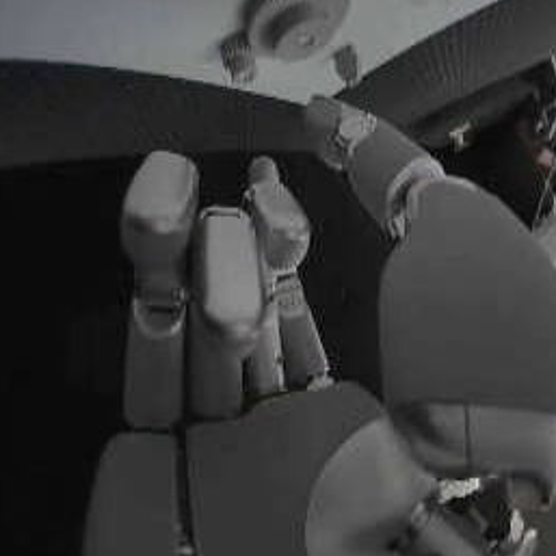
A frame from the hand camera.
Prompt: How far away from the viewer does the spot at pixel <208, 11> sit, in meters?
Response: about 0.119 meters

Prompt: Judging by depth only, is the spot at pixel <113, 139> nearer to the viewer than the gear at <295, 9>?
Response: no

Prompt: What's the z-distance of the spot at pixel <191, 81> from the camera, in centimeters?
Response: about 17.6 centimeters

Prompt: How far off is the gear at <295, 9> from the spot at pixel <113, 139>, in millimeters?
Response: about 166 millimeters

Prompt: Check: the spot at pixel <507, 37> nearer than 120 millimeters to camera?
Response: no

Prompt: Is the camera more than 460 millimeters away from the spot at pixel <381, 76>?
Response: no

